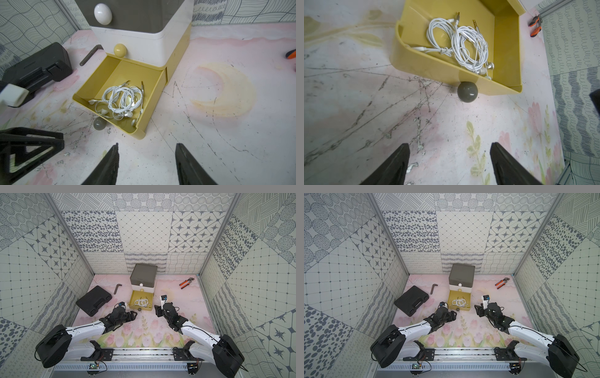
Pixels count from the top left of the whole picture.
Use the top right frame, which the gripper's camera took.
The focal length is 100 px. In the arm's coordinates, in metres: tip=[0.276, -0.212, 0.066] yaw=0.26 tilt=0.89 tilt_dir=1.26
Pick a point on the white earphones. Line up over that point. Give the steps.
White earphones: pixel (464, 43)
Going straight down, the gripper lands at: (428, 139)
Offset right in the picture ≈ 0.057 m
Offset up in the picture ≈ 0.151 m
Picture right, in the arm's axes = (cos(yaw), sin(yaw)) = (cos(0.26), sin(0.26)) = (0.966, 0.257)
Picture up, in the arm's axes = (-sin(yaw), cos(yaw)) = (-0.257, 0.966)
Move = offset right · picture right + offset up · picture up = 0.057 · (0.966, 0.257) + 0.151 · (-0.257, 0.966) = (0.016, 0.161) m
New position = tip + move = (0.276, -0.212) + (0.016, 0.161) = (0.292, -0.051) m
Distance to move = √(0.016² + 0.161²) = 0.162 m
Lined up already (within 0.02 m)? 0.162 ≥ 0.02, so no
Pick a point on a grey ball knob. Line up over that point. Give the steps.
Grey ball knob: pixel (467, 91)
Going straight down, the gripper lands at: (428, 139)
Offset right in the picture ≈ 0.034 m
Offset up in the picture ≈ 0.057 m
Picture right, in the arm's axes = (cos(yaw), sin(yaw)) = (cos(0.26), sin(0.26)) = (0.966, 0.257)
Picture up, in the arm's axes = (-sin(yaw), cos(yaw)) = (-0.257, 0.966)
Move = offset right · picture right + offset up · picture up = 0.034 · (0.966, 0.257) + 0.057 · (-0.257, 0.966) = (0.018, 0.064) m
New position = tip + move = (0.276, -0.212) + (0.018, 0.064) = (0.294, -0.148) m
Distance to move = √(0.018² + 0.064²) = 0.066 m
Lined up already (within 0.02 m)? 0.066 ≥ 0.02, so no
